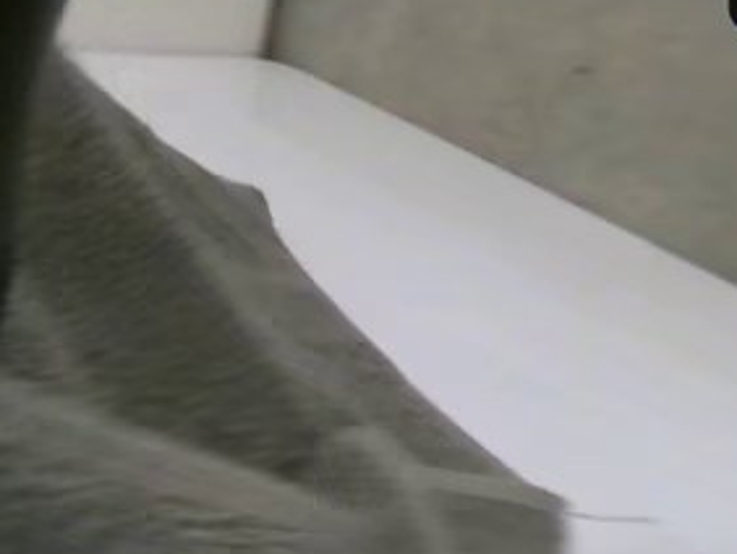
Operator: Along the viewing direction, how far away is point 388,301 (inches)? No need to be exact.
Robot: 22 in
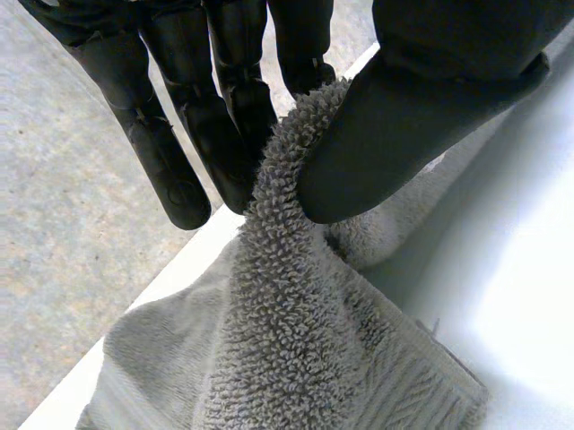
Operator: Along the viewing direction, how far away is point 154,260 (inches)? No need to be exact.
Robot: 26 in
